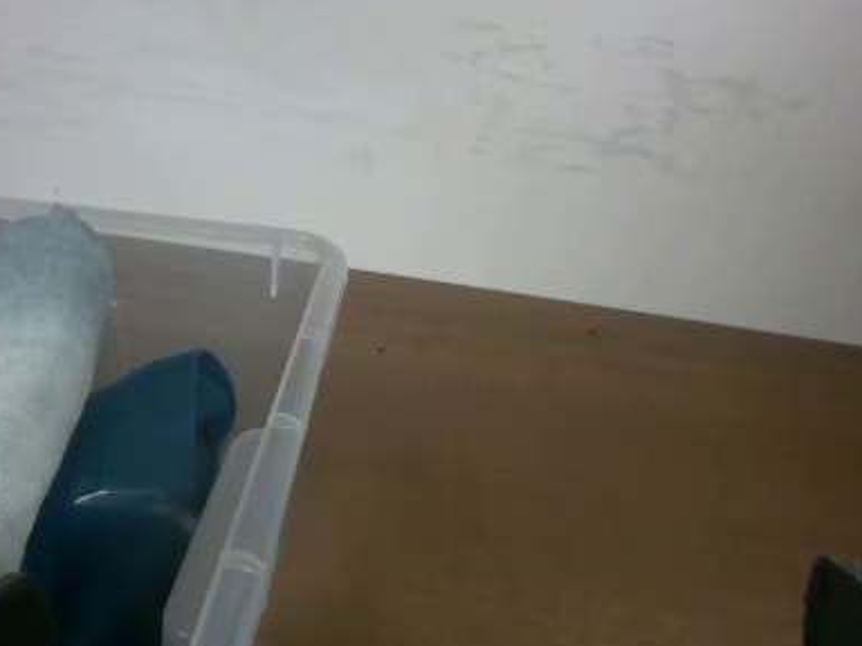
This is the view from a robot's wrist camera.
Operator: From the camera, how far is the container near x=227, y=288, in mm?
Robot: 350
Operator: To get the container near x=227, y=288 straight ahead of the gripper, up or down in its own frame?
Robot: down
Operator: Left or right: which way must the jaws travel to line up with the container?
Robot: left
